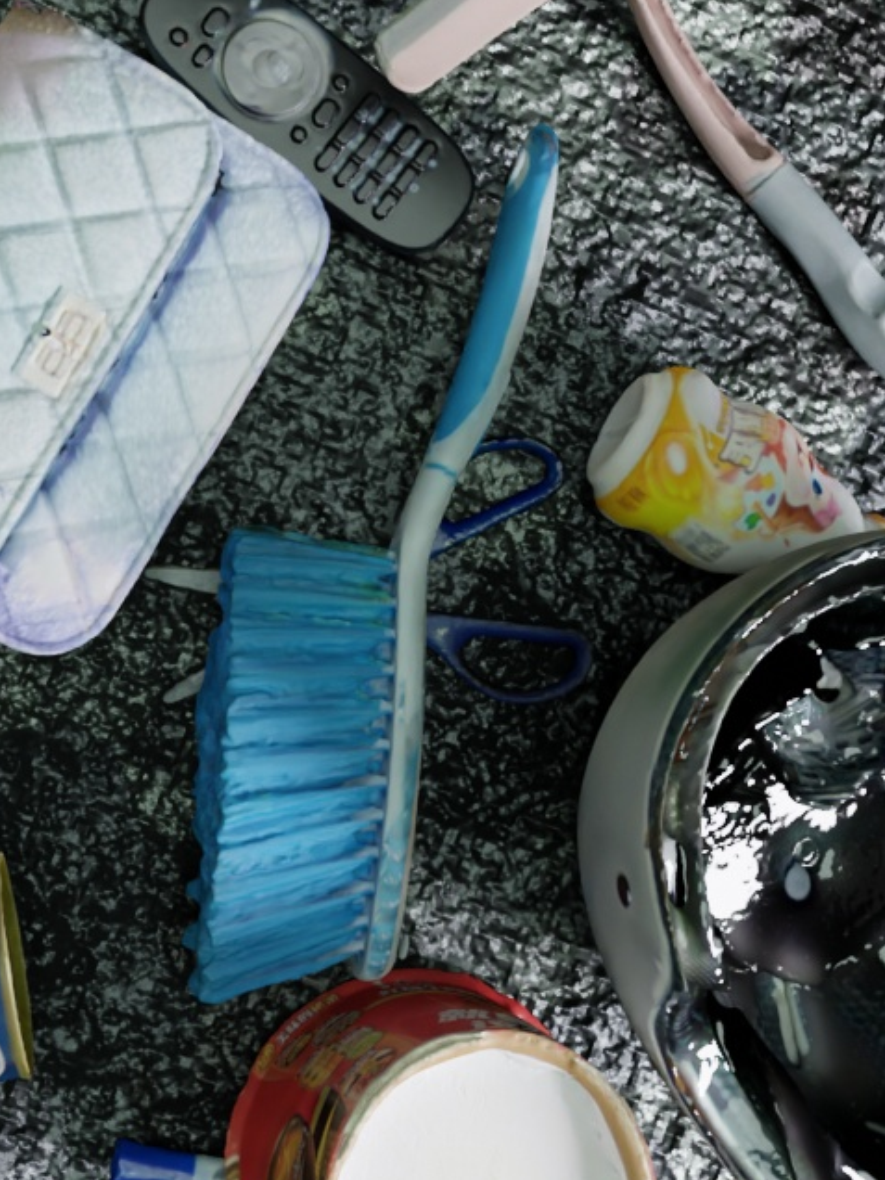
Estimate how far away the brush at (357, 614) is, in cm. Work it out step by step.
Edge pixels: (534, 126), (357, 974)
Physical size across the line of sight ≈ 30.3 cm
Size in the image = √((534 − 357)² + (974 − 126)²) = 866 px
Focal length ≈ 1700 px
Depth = focal length × physical size / size in the image = 1700 × 30.3 / 866 = 59.5 cm
